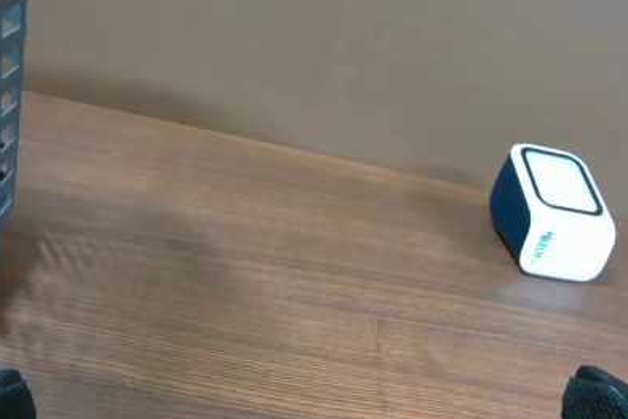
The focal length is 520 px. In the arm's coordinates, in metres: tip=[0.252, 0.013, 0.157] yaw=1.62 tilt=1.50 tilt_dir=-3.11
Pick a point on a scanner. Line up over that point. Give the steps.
Scanner: at (553, 213)
Where the gripper would land: below the picture
Offset right in the picture ≈ 0.262 m
Offset up in the picture ≈ 0.345 m
Picture right, in the arm's axes = (cos(yaw), sin(yaw)) = (cos(1.62), sin(1.62)) = (-0.049, 0.999)
Picture up, in the arm's axes = (-sin(yaw), cos(yaw)) = (-0.999, -0.049)
Move = offset right × picture right + offset up × picture up = 0.262 × (-0.049, 0.999) + 0.345 × (-0.999, -0.049) = (-0.357, 0.245) m
Target = tip + move = (0.252, 0.013) + (-0.357, 0.245) = (-0.105, 0.258) m
Distance to move = √((-0.357)² + 0.245²) = 0.433 m
Lined up before moving (within 0.02 m)? 0.433 ≥ 0.02, so no
